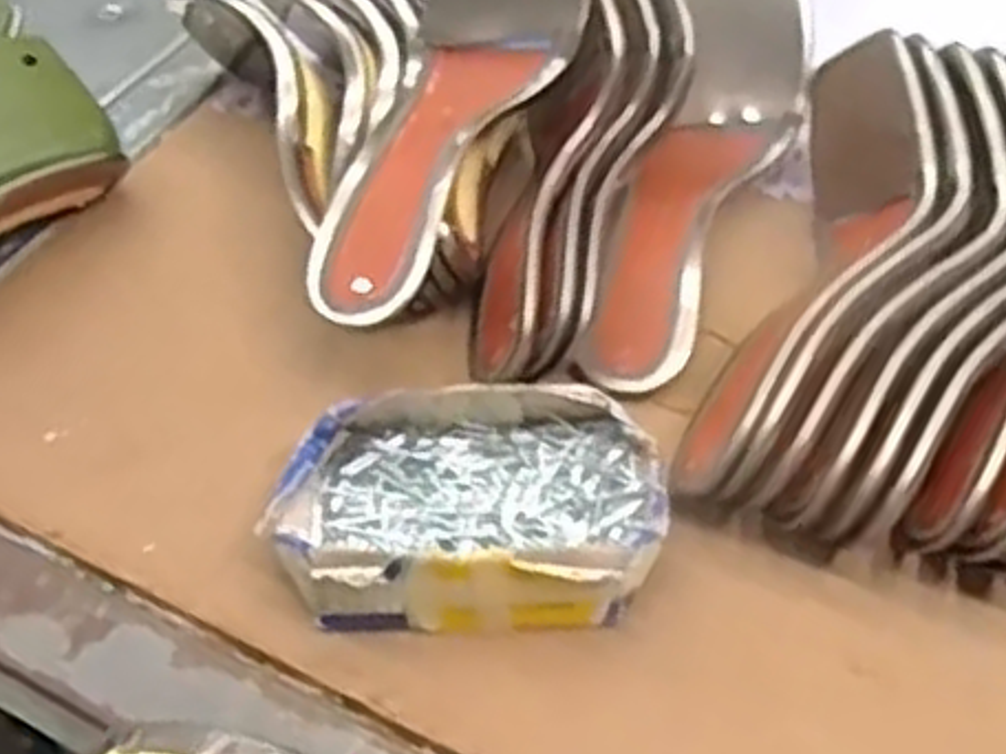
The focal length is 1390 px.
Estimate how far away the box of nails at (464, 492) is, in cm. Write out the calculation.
Endpoints: (261, 518), (668, 518)
Actual size: about 14.0 cm
Apparent size = 668 - 261 = 407 px
Depth = focal length * actual size / apparent size = 1390 * 14.0 / 407 = 47.8 cm
